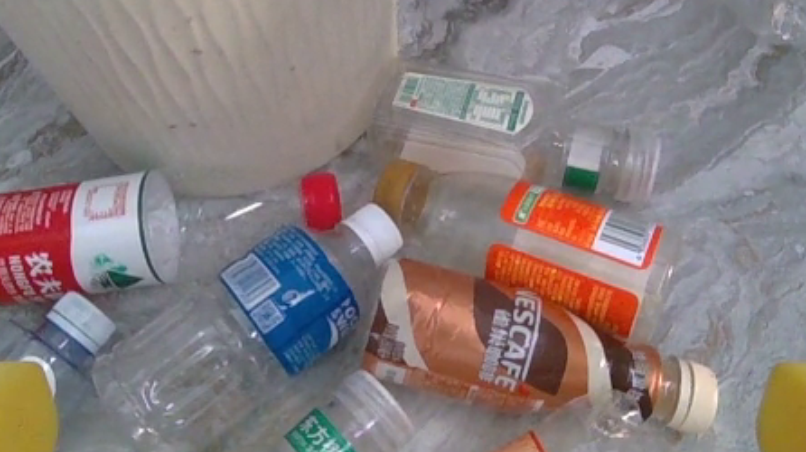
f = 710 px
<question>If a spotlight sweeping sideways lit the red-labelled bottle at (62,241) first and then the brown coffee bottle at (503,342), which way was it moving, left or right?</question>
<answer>Right</answer>
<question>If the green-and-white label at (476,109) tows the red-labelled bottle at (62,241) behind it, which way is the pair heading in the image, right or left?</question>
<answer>Right</answer>
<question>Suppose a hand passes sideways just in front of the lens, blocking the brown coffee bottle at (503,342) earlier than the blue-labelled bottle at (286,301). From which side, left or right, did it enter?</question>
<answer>Right</answer>
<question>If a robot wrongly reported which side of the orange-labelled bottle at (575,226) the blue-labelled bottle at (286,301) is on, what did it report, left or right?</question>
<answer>Right</answer>
